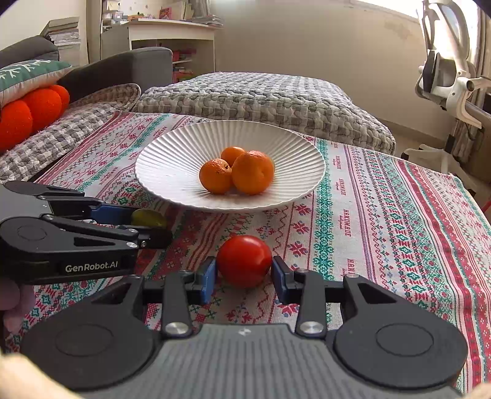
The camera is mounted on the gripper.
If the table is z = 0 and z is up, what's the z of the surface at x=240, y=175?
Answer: roughly 0.035 metres
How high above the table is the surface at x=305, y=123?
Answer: roughly 0.018 metres
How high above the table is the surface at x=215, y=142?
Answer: roughly 0.019 metres
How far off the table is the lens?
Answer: roughly 0.146 metres
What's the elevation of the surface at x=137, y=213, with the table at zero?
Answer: roughly 0.019 metres
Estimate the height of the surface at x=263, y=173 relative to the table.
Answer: roughly 0.039 metres
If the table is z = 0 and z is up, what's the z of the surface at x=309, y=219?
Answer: roughly 0.000 metres
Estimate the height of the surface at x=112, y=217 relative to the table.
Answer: roughly 0.023 metres
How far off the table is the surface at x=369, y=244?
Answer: roughly 0.000 metres
